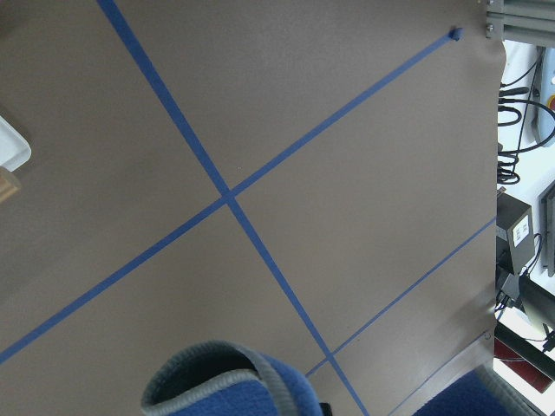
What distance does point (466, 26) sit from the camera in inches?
18.56

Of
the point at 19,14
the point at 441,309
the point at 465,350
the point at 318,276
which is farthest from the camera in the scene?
the point at 465,350

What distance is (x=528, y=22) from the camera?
1.437 feet

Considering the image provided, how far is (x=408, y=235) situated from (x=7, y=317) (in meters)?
0.520

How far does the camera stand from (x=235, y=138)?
0.387 metres

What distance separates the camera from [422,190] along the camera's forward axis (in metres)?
0.585

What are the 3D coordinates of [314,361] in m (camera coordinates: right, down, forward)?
(0.059, 0.247, 0.659)

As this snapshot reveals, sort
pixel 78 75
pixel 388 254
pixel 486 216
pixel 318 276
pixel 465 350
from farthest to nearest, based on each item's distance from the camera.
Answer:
pixel 465 350, pixel 486 216, pixel 388 254, pixel 318 276, pixel 78 75

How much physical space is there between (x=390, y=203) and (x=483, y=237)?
30.7cm

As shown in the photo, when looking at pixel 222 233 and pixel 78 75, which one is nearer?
pixel 78 75

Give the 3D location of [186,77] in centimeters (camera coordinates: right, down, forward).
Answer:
(-7.6, -11.1, 33.5)

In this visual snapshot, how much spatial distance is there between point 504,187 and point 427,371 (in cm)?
45.7

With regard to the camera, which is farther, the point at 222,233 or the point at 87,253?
the point at 222,233

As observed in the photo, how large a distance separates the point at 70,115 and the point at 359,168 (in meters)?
0.320

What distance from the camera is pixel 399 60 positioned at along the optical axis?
0.445 m

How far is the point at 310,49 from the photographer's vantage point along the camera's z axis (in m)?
0.383

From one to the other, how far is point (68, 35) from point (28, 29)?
2.4 centimetres

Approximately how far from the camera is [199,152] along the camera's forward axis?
375 millimetres

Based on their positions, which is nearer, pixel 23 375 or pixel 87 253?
pixel 87 253

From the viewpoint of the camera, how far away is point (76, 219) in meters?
0.344

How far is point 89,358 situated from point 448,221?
0.554 metres

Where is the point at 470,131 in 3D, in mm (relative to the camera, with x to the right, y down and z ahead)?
(275, -113, 576)

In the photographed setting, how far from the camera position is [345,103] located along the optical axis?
0.435 meters
